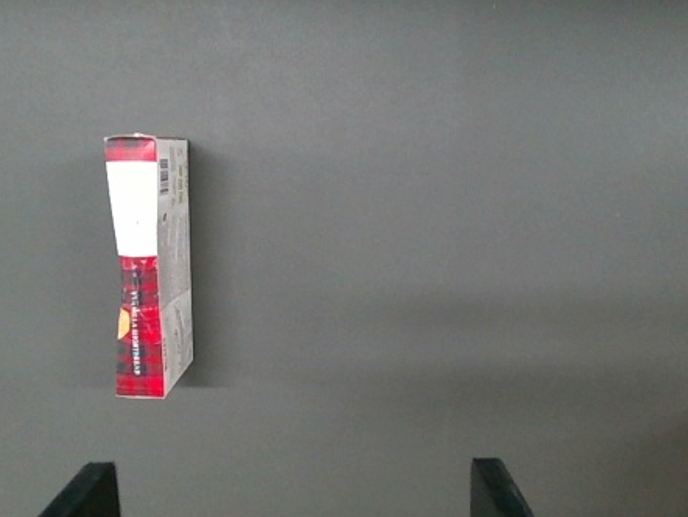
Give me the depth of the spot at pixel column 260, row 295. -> 0.553 m.
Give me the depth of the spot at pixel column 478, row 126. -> 0.525 m.
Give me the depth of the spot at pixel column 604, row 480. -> 0.594 m.
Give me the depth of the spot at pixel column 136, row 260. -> 0.453 m.
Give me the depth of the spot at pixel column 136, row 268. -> 0.456 m.
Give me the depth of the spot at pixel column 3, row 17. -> 0.502 m.
